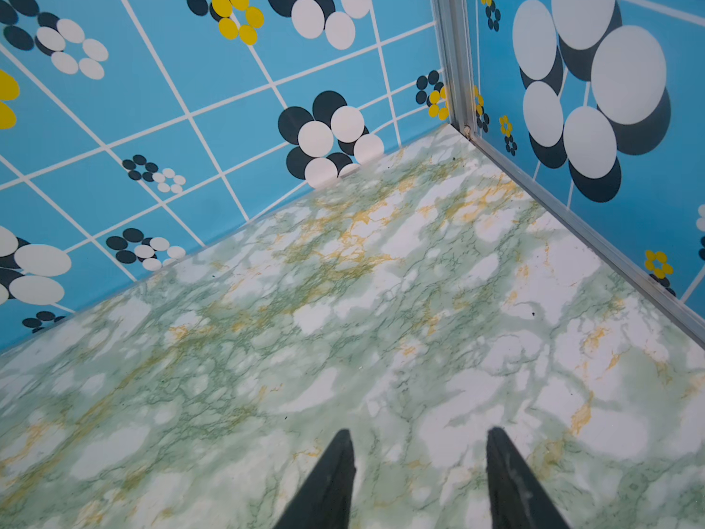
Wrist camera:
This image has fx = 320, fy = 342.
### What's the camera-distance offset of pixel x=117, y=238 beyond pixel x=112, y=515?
approximately 21.8 cm

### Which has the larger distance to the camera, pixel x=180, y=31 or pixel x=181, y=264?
pixel x=181, y=264

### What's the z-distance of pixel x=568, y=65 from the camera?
approximately 30.2 cm

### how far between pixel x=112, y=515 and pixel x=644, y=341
approximately 51.0 cm

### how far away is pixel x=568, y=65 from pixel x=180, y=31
approximately 45.1 cm

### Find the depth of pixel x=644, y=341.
approximately 23.2 cm

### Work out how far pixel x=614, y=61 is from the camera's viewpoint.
approximately 24.9 cm

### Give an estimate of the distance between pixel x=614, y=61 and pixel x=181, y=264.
approximately 61.0 cm

